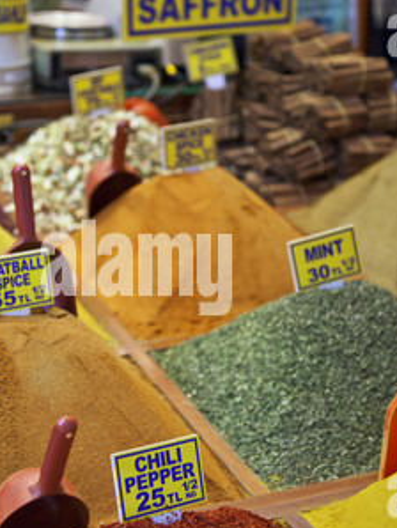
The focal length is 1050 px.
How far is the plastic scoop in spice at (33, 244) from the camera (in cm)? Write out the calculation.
Edges: (14, 166), (75, 316)
True size ≈ 23.0 cm
Size in the image = √((75 − 14)² + (316 − 166)²) = 162 px
Depth = focal length × true size / size in the image = 1050 × 23.0 / 162 = 149.1 cm
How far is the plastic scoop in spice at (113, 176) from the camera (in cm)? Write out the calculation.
Edges: (126, 121), (89, 218)
True size ≈ 20.4 cm
Size in the image = √((126 − 89)² + (218 − 121)²) = 104 px
Depth = focal length × true size / size in the image = 1050 × 20.4 / 104 = 206.0 cm
